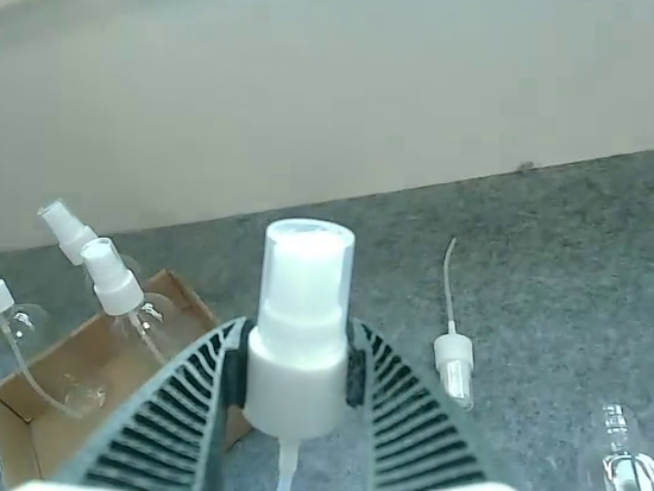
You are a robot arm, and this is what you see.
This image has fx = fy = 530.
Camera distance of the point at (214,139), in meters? 0.477 meters
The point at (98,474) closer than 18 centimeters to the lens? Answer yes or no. Yes
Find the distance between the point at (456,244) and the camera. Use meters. 0.407 meters
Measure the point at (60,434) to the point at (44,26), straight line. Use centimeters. 31.6 centimeters
